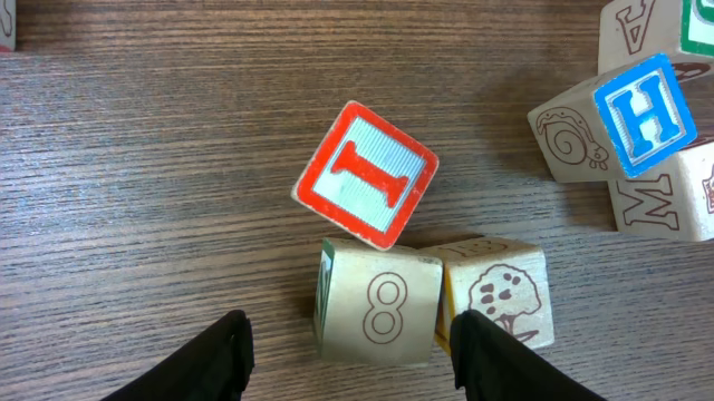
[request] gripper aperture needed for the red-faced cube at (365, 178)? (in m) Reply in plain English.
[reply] The red-faced cube at (365, 178) is roughly 0.030 m across.
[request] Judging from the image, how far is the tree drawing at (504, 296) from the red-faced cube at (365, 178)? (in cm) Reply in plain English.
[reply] distance from the tree drawing at (504, 296) to the red-faced cube at (365, 178) is roughly 5.2 cm
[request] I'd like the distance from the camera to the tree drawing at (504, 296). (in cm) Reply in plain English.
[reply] The range from the camera to the tree drawing at (504, 296) is 10.2 cm.
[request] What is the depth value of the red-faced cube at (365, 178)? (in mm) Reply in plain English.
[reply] Looking through the camera, the red-faced cube at (365, 178) is about 94 mm away.
